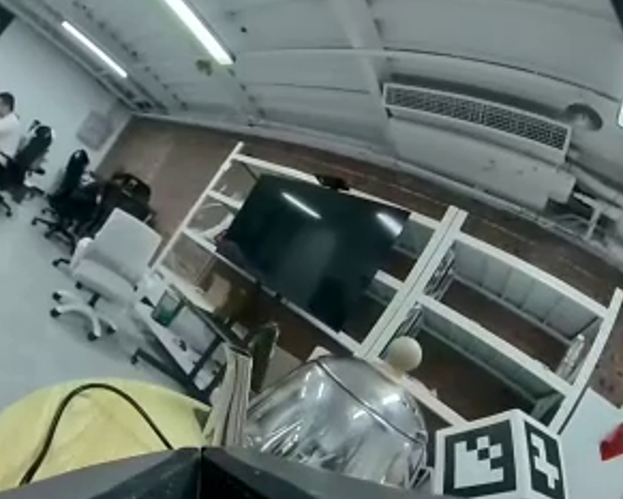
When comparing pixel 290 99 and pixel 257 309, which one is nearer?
pixel 257 309

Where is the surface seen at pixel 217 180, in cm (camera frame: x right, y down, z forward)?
(-82.6, -64.2, 285.4)

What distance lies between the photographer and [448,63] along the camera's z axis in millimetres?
1870

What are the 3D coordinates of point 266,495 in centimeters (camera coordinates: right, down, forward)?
(-0.8, 6.5, 7.2)

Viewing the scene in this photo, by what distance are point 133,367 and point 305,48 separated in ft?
9.350

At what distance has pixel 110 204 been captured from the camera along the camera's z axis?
2368 millimetres

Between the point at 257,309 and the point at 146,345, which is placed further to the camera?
the point at 257,309

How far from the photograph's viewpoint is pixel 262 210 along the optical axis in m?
2.258

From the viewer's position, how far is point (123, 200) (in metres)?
2.368

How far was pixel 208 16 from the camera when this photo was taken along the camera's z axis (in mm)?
2732

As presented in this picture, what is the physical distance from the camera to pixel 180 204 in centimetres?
383.5

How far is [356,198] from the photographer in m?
1.912

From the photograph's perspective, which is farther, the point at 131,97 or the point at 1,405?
the point at 131,97

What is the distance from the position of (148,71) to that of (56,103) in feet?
5.181

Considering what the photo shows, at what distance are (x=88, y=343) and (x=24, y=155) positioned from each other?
2725 millimetres

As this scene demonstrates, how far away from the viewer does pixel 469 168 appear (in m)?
2.454

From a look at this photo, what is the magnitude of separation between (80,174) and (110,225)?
6.364ft

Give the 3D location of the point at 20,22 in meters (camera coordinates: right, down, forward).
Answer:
(-4.071, -3.843, 3.178)

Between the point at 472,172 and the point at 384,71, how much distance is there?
0.965m

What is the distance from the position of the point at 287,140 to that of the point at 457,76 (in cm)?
194.0

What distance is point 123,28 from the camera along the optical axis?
3.481 meters

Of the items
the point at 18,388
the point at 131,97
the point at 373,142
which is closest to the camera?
the point at 18,388

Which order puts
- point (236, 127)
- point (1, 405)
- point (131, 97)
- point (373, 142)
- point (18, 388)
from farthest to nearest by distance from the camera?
point (131, 97), point (236, 127), point (373, 142), point (18, 388), point (1, 405)
